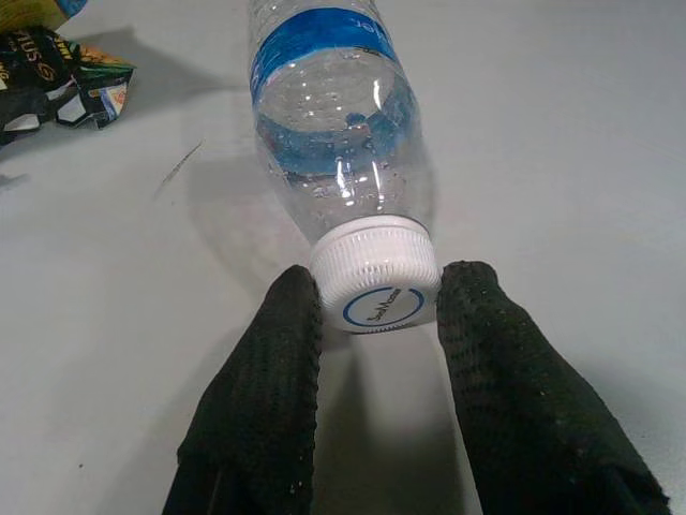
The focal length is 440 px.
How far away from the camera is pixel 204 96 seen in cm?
21.5

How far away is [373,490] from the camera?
0.09 metres

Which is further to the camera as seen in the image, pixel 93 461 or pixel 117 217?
pixel 117 217

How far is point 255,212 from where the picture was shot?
0.16m

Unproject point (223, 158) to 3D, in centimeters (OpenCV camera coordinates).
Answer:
(-5.2, -4.3, 18.1)

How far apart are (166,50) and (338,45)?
0.17m

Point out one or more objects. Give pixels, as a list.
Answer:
- clear plastic bottle (338, 141)

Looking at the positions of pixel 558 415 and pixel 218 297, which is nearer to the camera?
pixel 558 415

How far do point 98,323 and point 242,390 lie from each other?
9.1 centimetres

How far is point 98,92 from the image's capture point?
202 millimetres

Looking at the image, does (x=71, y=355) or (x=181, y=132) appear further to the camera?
(x=181, y=132)

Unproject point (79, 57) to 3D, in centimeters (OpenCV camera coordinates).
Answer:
(-12.7, -9.7, 20.4)

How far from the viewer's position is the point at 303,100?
0.387 ft

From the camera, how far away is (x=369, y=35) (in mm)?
125

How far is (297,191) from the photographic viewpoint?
0.12 metres

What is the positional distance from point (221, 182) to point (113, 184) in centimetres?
4.9

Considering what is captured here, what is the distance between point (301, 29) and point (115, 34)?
207 mm

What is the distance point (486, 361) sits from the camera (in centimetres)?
7.1
